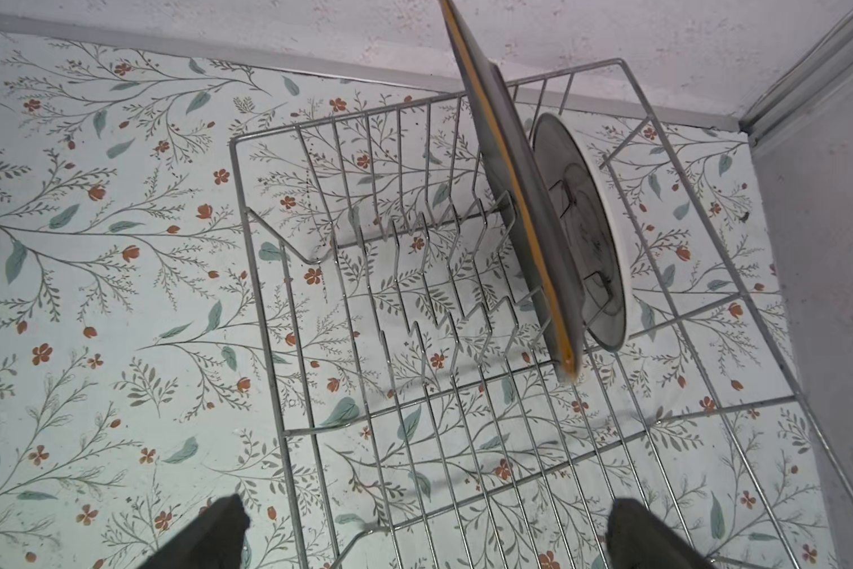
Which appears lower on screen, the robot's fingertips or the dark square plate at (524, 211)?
In the 2D image, the robot's fingertips appear lower than the dark square plate at (524, 211).

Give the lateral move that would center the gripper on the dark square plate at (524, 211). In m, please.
0.042 meters right.

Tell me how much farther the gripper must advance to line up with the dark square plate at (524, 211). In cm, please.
9.7 centimeters from the fingertips.

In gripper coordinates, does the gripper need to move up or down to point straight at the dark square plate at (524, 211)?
Shift up.

